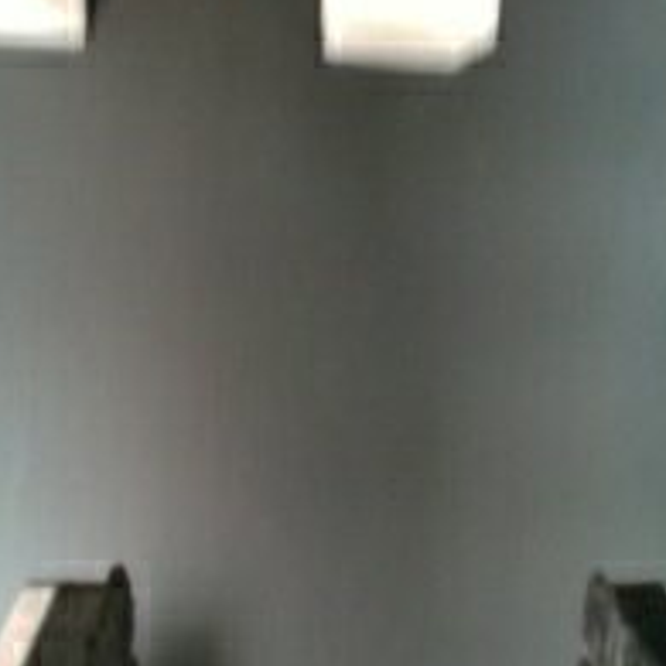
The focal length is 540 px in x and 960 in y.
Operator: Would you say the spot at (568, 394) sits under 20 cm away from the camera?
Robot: yes
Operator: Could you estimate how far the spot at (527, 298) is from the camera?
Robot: 13.1 cm
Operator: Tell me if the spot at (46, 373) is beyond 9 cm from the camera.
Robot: yes
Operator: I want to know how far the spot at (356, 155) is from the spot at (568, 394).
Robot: 6.1 cm
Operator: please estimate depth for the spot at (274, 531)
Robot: 13.6 cm
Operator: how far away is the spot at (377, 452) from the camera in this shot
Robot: 13.4 cm
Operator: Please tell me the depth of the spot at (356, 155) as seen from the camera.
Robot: 12.7 cm
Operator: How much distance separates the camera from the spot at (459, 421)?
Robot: 13.4 cm
